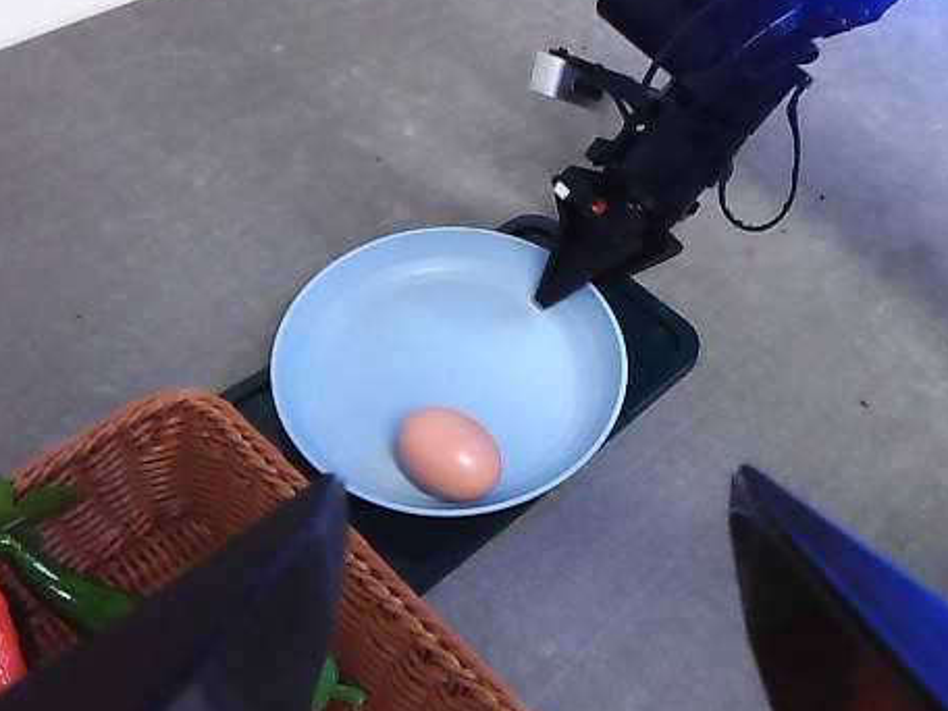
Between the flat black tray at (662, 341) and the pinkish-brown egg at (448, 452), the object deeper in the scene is the flat black tray.
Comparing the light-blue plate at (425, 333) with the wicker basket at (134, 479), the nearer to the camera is the wicker basket.
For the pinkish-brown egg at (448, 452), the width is 0.062 meters.
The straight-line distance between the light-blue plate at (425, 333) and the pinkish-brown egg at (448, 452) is 0.113 meters.
